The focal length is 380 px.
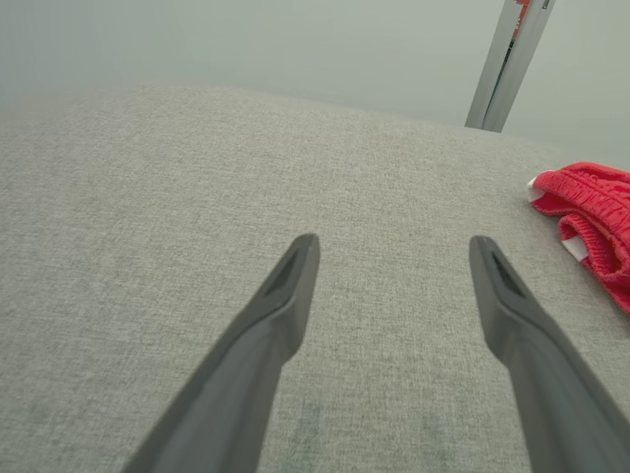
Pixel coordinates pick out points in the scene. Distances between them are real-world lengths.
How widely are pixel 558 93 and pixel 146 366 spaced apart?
2.414 feet

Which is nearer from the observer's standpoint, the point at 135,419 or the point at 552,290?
the point at 135,419

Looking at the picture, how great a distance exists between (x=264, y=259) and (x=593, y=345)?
0.179 meters

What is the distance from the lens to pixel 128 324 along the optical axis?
0.179m

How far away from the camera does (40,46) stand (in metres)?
0.726

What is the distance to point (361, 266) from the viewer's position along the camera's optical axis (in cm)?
20.6

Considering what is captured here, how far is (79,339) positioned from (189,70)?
2.109 ft

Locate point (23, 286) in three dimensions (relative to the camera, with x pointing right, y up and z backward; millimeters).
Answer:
(-134, -23, -194)

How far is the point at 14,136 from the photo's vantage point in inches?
11.83

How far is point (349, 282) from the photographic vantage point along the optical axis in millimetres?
197

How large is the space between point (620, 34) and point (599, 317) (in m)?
0.613

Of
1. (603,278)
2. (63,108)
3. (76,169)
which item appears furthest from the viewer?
(63,108)

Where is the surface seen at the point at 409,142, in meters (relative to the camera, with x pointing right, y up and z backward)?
(0.084, 0.084, -0.322)

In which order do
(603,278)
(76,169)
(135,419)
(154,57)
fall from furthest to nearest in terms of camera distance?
(154,57) > (76,169) > (603,278) > (135,419)

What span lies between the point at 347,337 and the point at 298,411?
0.038 m

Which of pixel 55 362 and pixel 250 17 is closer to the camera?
pixel 55 362

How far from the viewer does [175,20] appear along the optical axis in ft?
2.135

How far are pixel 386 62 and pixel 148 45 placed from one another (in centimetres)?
41.5

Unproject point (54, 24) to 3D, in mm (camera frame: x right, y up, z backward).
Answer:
(-445, 364, -695)

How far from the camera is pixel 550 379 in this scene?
0.200 feet

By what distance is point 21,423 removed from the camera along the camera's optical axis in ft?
0.494

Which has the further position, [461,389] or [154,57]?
[154,57]

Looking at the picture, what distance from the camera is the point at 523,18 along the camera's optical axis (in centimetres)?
54.0
